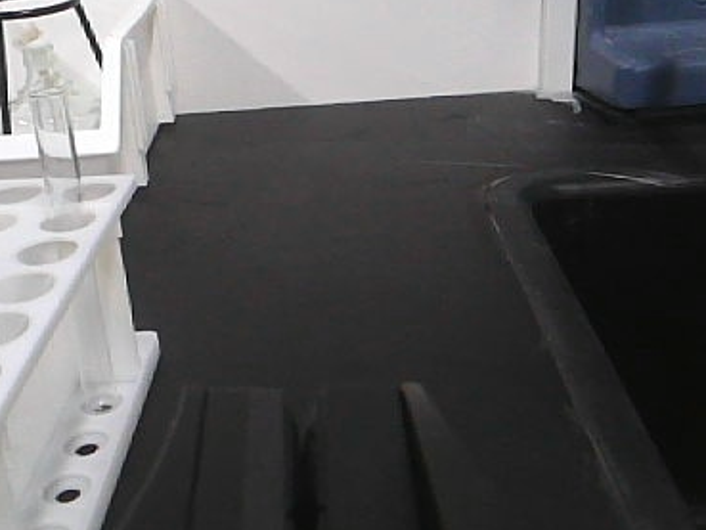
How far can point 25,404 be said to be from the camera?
35.5 centimetres

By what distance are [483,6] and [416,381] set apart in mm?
440

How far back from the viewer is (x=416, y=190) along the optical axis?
64.2 centimetres

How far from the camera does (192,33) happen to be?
787mm

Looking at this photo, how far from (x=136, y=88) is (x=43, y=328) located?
37.3cm

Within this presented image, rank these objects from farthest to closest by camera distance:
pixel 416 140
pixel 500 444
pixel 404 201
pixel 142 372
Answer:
pixel 416 140
pixel 404 201
pixel 142 372
pixel 500 444

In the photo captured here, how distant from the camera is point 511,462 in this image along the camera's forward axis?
1.291 ft

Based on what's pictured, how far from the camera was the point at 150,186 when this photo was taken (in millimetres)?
672

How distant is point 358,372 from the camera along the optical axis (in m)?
0.454

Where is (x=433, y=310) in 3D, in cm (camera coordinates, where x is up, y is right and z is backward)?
(-2.4, 4.2, -50.2)

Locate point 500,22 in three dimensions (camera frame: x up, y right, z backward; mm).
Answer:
(204, 124, -793)

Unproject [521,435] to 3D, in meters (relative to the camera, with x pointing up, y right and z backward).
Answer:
(-0.071, 0.070, -0.409)

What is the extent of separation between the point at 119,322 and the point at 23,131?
0.946ft

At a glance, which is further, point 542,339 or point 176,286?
point 176,286

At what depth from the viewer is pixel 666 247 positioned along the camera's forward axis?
647 millimetres

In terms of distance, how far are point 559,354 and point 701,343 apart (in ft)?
0.862

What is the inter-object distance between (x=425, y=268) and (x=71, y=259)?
24.1 cm

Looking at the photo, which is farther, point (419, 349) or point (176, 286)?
point (176, 286)

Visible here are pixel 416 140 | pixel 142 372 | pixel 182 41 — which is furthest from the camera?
pixel 182 41

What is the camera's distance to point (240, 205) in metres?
0.635

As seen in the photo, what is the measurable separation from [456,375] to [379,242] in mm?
147

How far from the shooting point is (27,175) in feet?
1.971

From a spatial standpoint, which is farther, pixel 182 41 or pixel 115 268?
pixel 182 41
